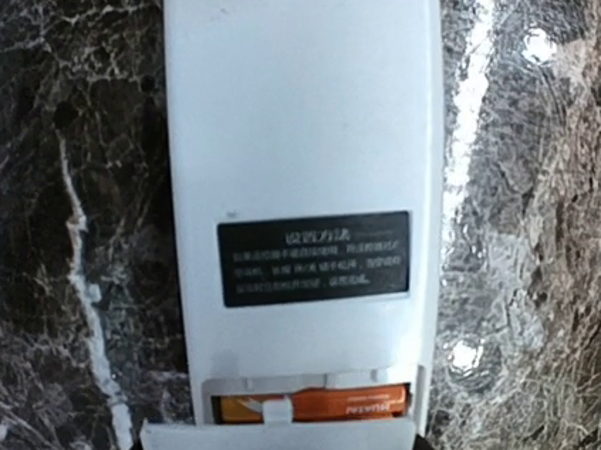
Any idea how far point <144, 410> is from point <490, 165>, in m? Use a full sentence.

The 3D distance between point <144, 410> and point <490, 165> comes to 0.107 metres.

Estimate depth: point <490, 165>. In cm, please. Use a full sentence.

Looking through the camera, point <490, 165> is about 11.1 centimetres away.

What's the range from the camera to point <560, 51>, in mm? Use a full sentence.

The z-distance from the camera to point <560, 51> is 106 millimetres.

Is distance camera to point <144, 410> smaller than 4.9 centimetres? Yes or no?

no

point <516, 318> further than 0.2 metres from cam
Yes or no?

no

